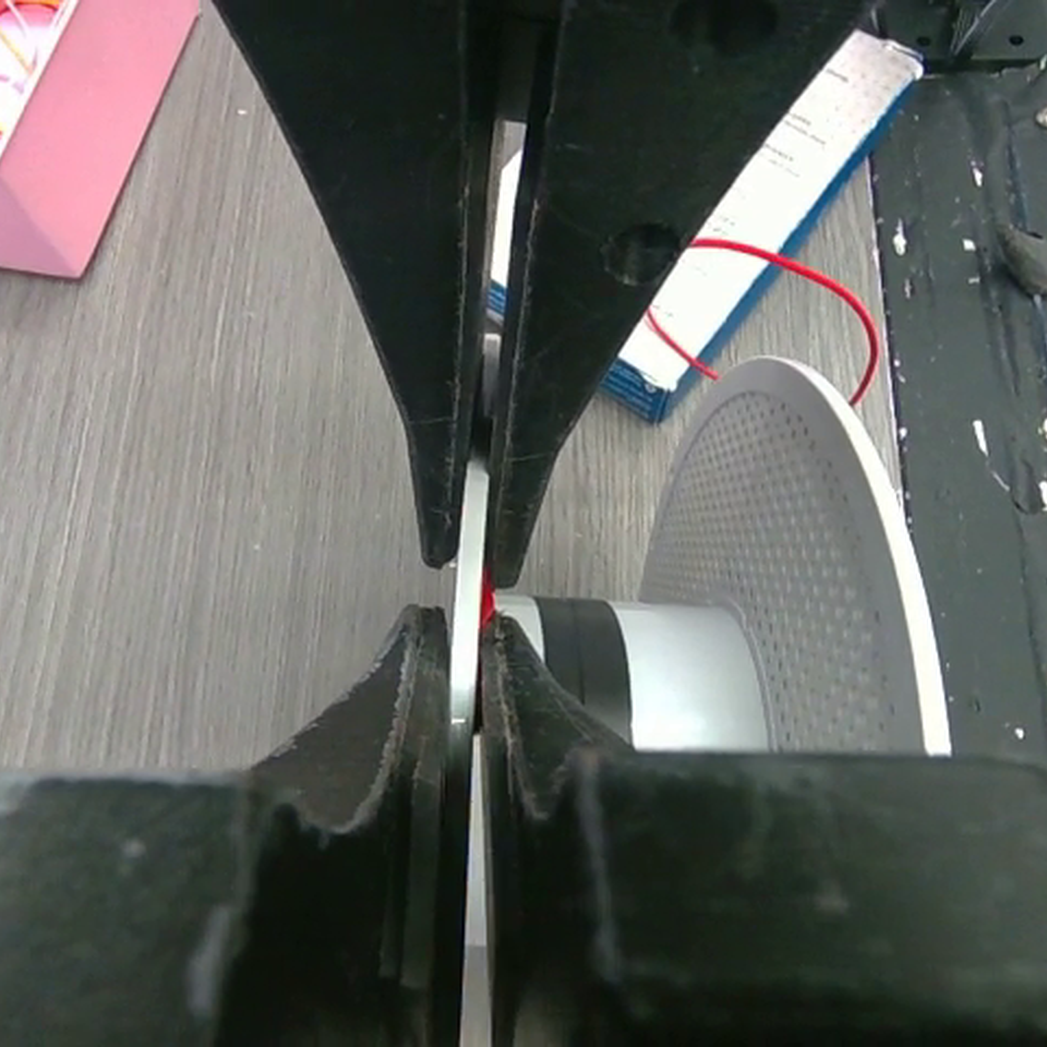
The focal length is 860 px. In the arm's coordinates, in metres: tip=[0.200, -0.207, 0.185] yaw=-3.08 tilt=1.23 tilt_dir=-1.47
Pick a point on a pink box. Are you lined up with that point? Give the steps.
Pink box: at (25, 201)
Spot straight below the gripper: (513, 738)
Offset right in the image ≈ -0.185 m
Offset up in the image ≈ 0.201 m
Image right, in the arm's axes = (cos(yaw), sin(yaw)) = (cos(-3.08), sin(-3.08)) = (-0.998, -0.062)
Image up, in the arm's axes = (-sin(yaw), cos(yaw)) = (0.062, -0.998)
Move = offset right × image right + offset up × image up = -0.185 × (-0.998, -0.062) + 0.201 × (0.062, -0.998) = (0.197, -0.189) m
Target = tip + move = (0.200, -0.207) + (0.197, -0.189) = (0.397, -0.396) m
Distance to move = √(0.197² + (-0.189)²) = 0.273 m
Lined up (within 0.02 m)? 0.273 ≥ 0.02, so no
